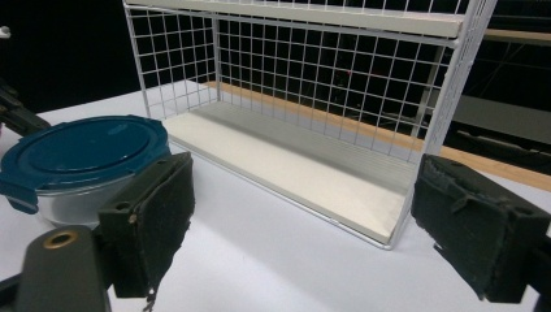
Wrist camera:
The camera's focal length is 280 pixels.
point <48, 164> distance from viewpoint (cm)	26
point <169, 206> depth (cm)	8
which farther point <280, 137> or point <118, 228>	point <280, 137>
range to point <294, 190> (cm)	33
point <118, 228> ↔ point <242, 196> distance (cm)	27
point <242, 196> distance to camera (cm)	33
